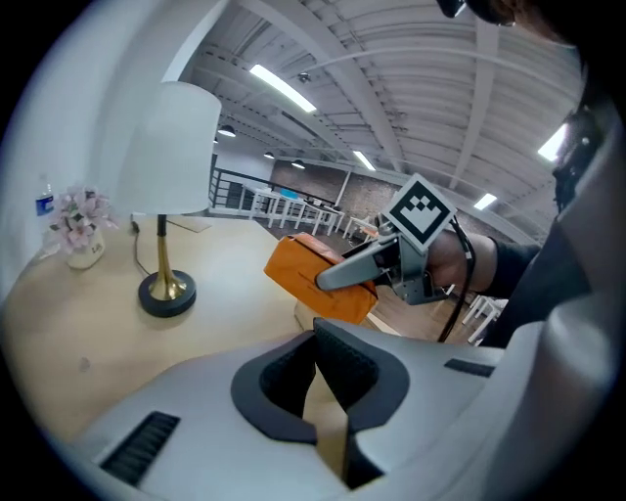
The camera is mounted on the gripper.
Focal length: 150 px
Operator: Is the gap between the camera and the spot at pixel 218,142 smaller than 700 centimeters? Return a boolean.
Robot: True
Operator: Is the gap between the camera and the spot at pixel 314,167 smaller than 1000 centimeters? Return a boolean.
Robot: True
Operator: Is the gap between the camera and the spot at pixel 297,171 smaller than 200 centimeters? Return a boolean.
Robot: False
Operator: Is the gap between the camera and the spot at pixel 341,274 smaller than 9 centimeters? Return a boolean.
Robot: False
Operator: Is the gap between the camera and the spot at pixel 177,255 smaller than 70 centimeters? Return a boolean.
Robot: True
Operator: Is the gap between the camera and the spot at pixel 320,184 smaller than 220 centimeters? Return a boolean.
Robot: False
